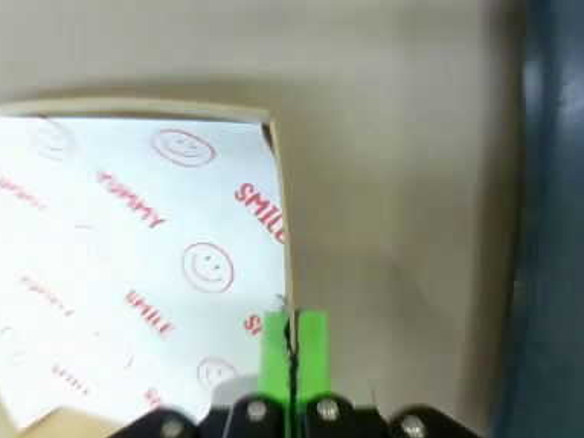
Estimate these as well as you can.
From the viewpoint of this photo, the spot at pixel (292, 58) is 195 millimeters away.
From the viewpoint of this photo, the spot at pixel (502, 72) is 188 millimeters away.
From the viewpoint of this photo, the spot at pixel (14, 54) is 205 millimeters away.
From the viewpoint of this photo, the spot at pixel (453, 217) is 206 millimeters away.
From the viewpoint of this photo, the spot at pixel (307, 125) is 202 millimeters away.
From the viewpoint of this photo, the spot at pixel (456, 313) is 217 millimeters away.
